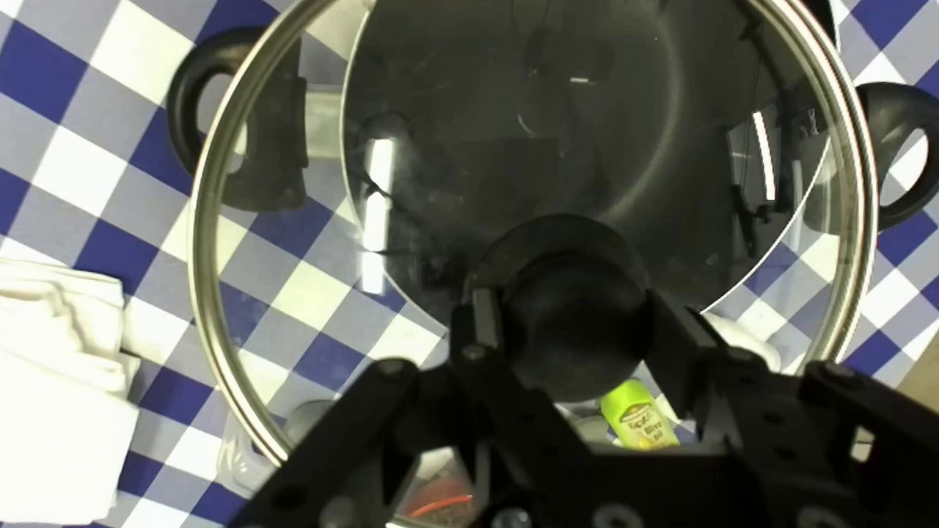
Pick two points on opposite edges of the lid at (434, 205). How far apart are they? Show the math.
True size ≈ 23.5 cm
Opposite edges: (192, 248), (857, 131)
Size in the image = √((857 − 192)² + (248 − 131)²) = 675 px
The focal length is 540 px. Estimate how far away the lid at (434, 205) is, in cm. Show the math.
Depth = focal length × true size ÷ size in the image = 540 × 23.5 ÷ 675 = 18.8 cm
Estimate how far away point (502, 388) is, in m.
0.108
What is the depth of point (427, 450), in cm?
12.0
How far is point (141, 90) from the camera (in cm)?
32.0
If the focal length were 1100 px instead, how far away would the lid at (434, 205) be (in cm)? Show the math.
Depth = focal length × true size ÷ size in the image = 1100 × 23.5 ÷ 675 = 38.3 cm
